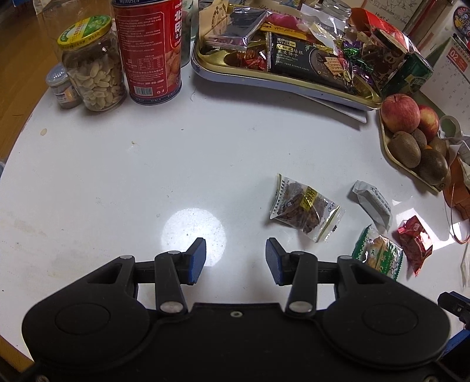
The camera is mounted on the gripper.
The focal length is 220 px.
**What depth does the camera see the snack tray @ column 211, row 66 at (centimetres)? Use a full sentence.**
The distance from the camera to the snack tray @ column 211, row 66 is 21.4 centimetres.

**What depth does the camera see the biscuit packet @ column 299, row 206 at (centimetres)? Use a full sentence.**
The distance from the camera to the biscuit packet @ column 299, row 206 is 19.1 centimetres.

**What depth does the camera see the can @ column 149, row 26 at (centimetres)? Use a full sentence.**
The distance from the camera to the can @ column 149, row 26 is 14.2 centimetres.

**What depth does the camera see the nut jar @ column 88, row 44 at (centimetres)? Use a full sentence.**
The distance from the camera to the nut jar @ column 88, row 44 is 13.4 centimetres.

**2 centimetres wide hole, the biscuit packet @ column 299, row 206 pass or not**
nope

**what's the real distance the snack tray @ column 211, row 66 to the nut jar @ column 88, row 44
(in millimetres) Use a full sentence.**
Between the snack tray @ column 211, row 66 and the nut jar @ column 88, row 44, the distance is 136 millimetres.

